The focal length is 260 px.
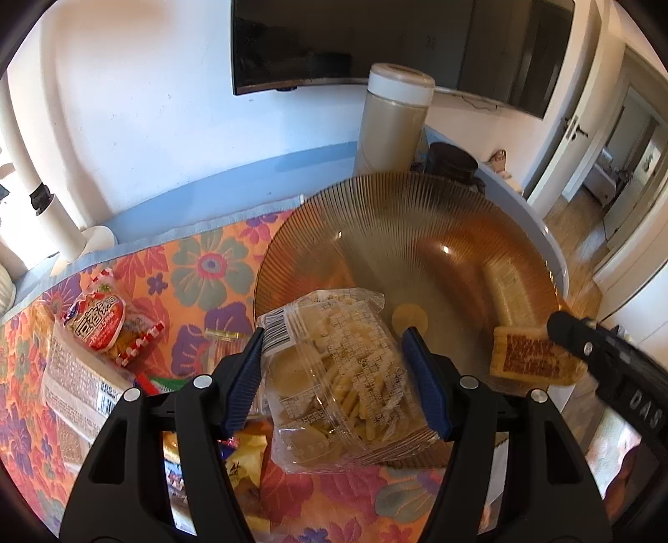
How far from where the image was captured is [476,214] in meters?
0.254

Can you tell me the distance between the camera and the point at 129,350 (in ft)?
0.581

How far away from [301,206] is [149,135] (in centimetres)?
28.0

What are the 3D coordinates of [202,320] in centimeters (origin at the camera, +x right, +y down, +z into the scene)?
(-13.3, 5.4, 23.4)

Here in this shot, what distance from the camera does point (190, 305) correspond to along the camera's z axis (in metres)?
0.241

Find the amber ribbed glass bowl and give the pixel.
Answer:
(418, 234)

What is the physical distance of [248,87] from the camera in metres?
0.220

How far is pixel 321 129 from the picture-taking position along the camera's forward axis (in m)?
0.428

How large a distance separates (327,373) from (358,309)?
36 mm

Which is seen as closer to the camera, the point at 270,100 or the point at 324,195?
the point at 324,195

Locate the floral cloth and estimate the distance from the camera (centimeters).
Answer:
[201, 267], 26.8 centimeters

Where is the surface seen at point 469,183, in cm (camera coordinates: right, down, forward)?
(18.7, -11.6, 30.8)

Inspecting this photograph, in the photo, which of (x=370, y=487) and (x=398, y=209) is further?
(x=398, y=209)

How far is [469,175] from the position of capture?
0.989ft

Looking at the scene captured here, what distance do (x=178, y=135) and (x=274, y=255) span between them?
27.7cm

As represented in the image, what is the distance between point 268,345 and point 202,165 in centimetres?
37.7

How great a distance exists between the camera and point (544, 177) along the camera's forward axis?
1.109 metres

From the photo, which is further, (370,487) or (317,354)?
(370,487)

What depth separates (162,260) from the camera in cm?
26.6
